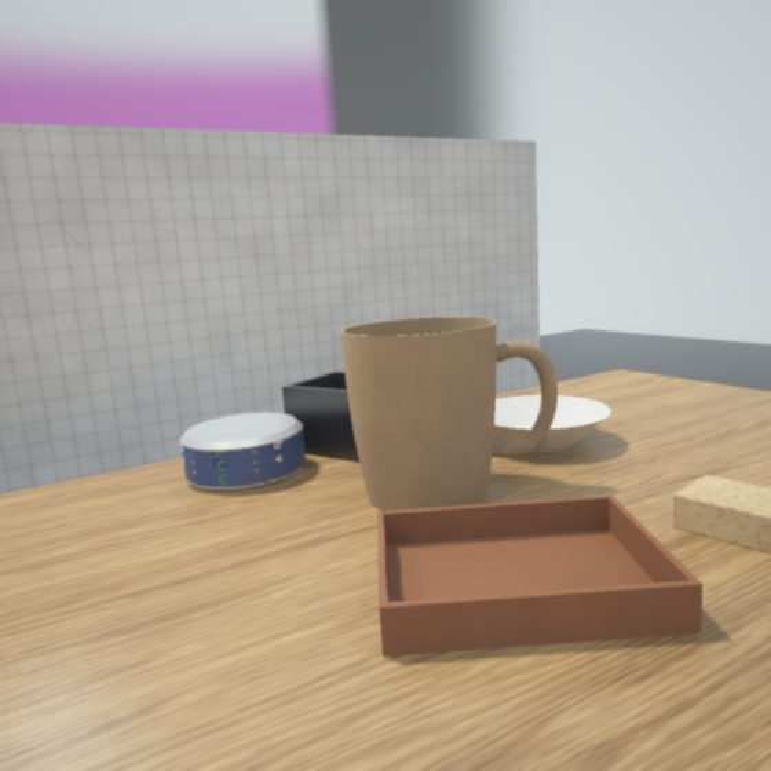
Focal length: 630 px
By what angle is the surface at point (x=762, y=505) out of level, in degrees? 1 degree
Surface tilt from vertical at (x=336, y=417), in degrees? 0 degrees
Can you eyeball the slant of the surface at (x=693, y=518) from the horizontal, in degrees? 90 degrees
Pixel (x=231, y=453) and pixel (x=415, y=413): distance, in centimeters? 13.9 cm
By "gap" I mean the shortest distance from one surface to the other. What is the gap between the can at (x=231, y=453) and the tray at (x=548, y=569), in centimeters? 12.4 cm
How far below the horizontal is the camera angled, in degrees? 11 degrees
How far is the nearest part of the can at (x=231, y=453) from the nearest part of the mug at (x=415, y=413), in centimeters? 5.7 cm
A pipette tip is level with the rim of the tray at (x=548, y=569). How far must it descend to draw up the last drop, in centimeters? 1.7 cm
